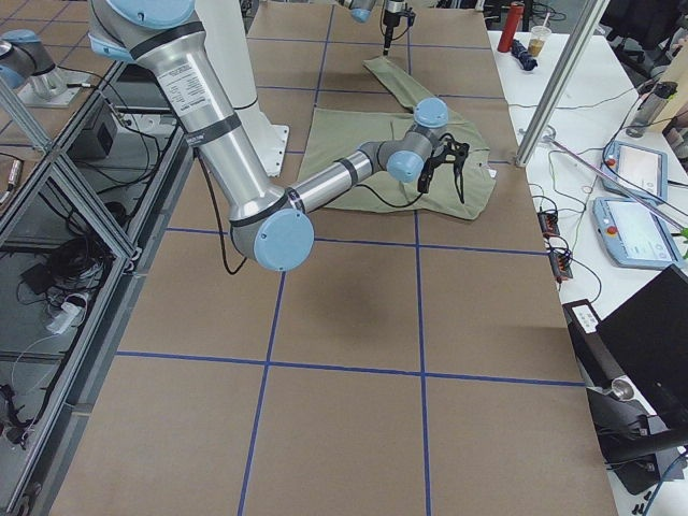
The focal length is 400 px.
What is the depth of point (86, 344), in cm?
182.3
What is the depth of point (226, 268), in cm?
118.2
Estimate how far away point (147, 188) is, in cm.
232.6
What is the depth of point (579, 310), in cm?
115.0
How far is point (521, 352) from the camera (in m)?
1.036
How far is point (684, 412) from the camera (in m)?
0.851
